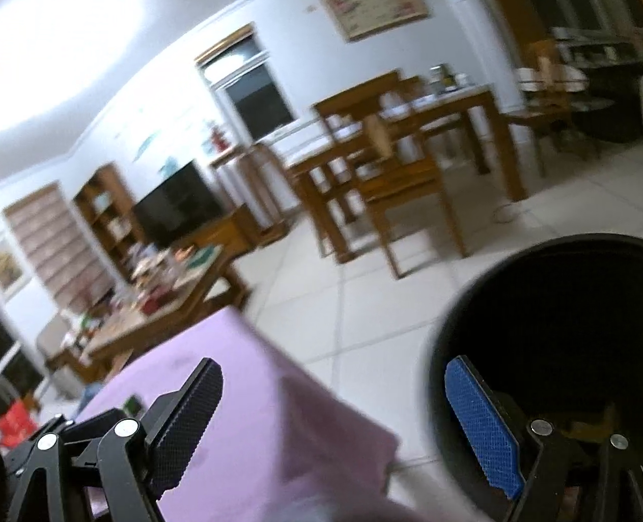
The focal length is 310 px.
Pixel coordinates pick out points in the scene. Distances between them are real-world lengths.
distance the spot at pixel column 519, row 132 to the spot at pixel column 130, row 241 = 4.97 m
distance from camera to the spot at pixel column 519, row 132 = 2.55 m
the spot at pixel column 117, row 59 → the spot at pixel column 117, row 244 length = 2.57 m
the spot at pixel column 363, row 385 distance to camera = 1.19 m
